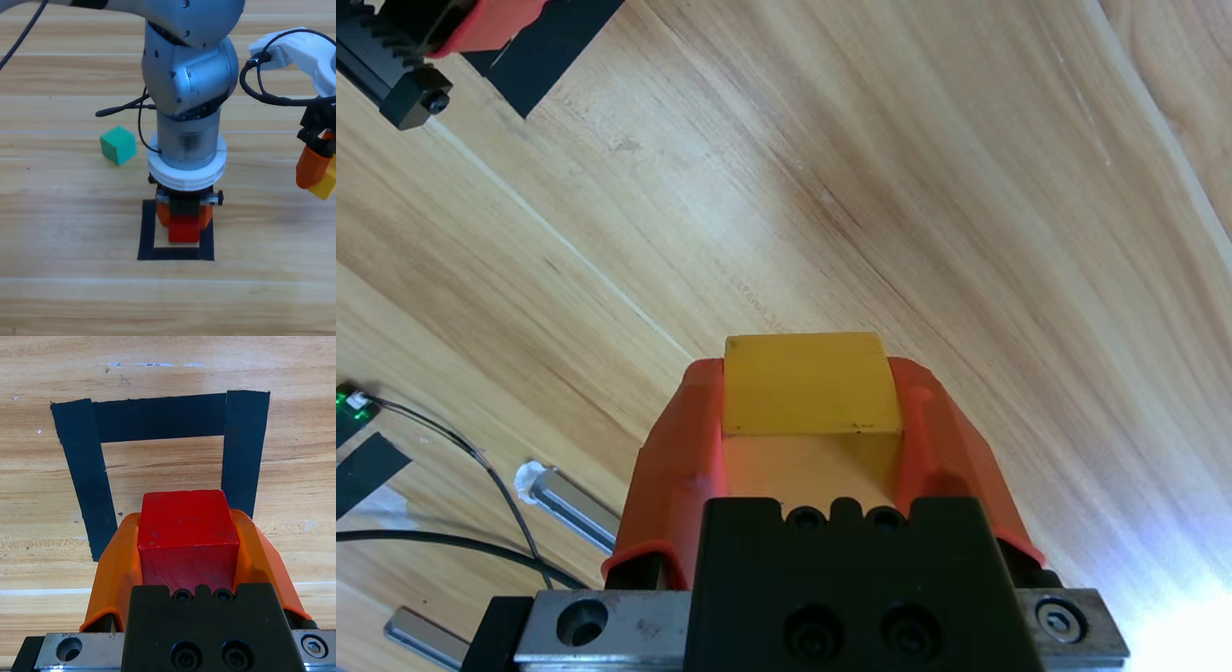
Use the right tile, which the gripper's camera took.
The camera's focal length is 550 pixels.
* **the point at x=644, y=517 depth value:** 9.4cm
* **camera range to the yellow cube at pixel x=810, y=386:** 13.1cm
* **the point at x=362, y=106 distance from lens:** 22.1cm
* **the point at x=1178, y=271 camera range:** 24.0cm
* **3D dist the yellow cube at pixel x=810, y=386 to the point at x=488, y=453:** 25.6cm
